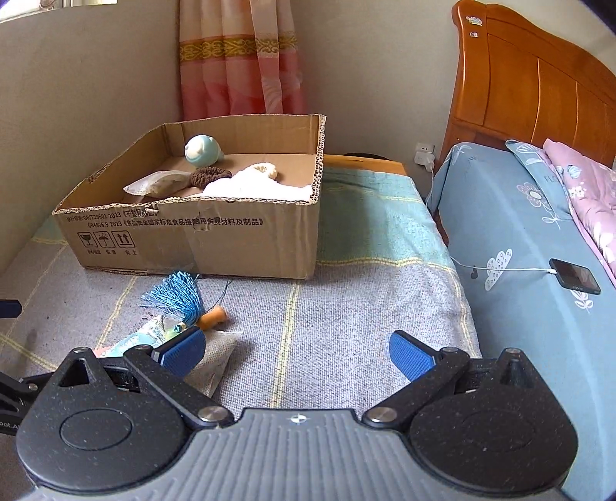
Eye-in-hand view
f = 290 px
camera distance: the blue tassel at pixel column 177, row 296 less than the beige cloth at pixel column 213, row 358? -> Nope.
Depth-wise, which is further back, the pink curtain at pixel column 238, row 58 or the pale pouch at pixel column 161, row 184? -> pink curtain
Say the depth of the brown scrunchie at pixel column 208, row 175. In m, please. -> 0.301
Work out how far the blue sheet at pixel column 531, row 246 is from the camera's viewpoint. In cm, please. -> 45.5
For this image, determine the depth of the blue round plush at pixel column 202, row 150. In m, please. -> 0.329
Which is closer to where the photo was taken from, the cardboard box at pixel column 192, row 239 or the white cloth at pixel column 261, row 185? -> cardboard box
